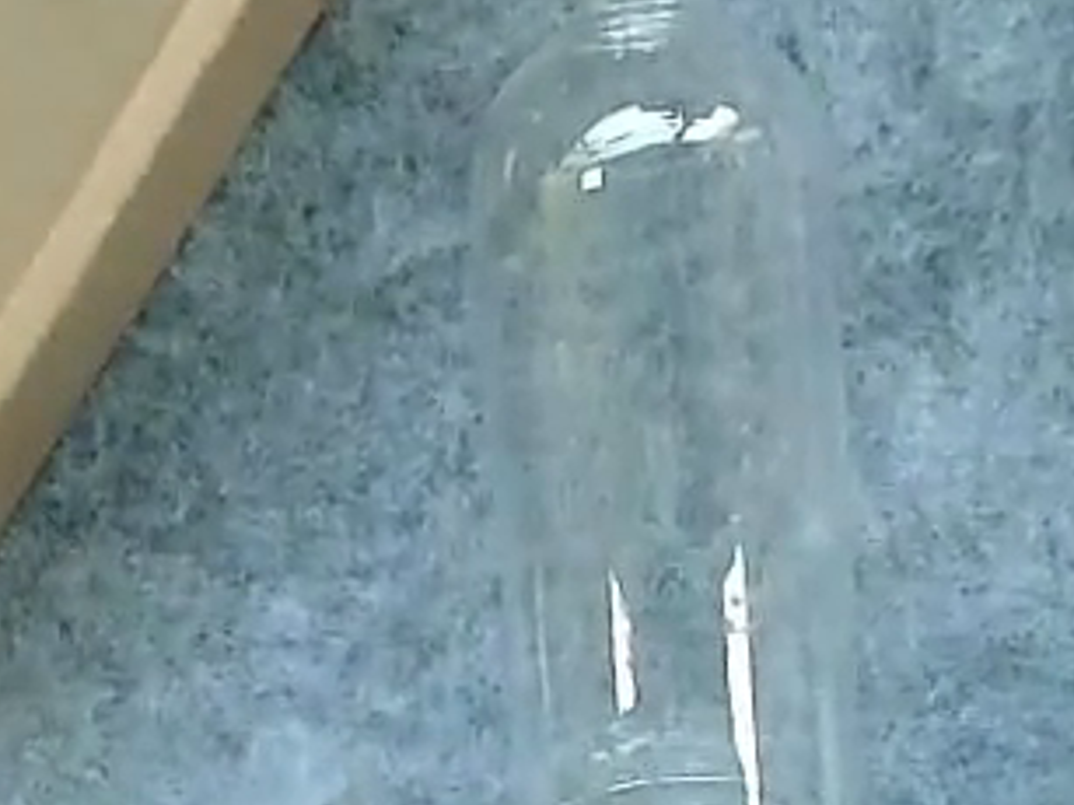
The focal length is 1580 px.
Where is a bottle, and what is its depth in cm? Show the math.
Pixel: (676, 484)
Endpoints: (484, 393), (840, 367)
Size in the image = sqrt((840 - 484)^2 + (393 - 367)^2) = 357 px
Real size: about 4.6 cm
Depth = focal length * real size / size in the image = 1580 * 4.6 / 357 = 20.4 cm
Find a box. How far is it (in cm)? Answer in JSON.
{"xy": [92, 274], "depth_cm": 17.5}
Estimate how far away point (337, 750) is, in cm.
21.7
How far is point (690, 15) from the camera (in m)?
0.197
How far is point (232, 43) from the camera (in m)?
0.168
